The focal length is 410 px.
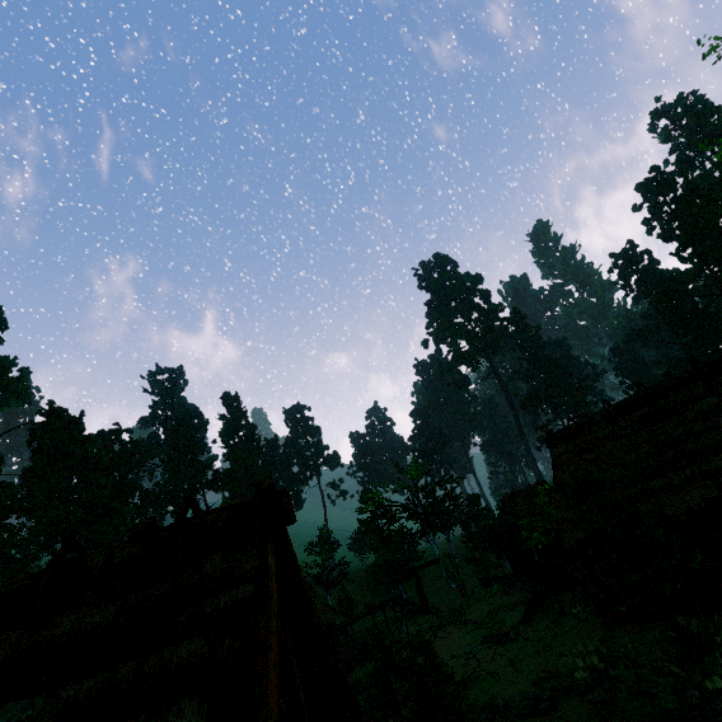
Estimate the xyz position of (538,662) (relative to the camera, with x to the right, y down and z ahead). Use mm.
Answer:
(7064, 12023, 15694)

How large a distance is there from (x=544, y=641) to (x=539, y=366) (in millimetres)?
58667

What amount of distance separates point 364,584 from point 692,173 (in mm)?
85425

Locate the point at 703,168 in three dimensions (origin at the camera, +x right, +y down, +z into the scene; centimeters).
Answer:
(6066, -3408, 7148)

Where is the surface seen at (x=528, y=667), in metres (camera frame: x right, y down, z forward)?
(6.64, 12.19, 15.65)

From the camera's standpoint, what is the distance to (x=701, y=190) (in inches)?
2480

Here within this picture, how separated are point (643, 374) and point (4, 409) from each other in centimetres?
9542

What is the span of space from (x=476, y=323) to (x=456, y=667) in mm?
63178

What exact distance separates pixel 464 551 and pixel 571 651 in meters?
49.1

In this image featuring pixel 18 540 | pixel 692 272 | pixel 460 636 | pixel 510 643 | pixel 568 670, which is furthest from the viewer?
pixel 692 272

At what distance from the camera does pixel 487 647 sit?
726 inches

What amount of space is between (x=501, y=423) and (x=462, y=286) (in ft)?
91.2

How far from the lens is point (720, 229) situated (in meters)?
61.7

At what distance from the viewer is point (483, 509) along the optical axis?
172 feet

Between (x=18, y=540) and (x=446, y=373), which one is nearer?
(x=18, y=540)

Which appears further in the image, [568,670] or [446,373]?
[446,373]

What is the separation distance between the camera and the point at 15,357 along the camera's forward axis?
6224 centimetres

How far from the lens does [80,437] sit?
46.0 m

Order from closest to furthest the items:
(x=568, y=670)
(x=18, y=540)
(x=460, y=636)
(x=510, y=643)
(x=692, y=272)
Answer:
(x=568, y=670) < (x=510, y=643) < (x=460, y=636) < (x=18, y=540) < (x=692, y=272)

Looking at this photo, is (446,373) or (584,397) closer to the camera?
(584,397)

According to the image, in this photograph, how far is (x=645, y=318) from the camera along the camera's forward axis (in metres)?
68.3

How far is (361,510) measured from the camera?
5474 centimetres

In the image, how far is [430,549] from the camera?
64.0m
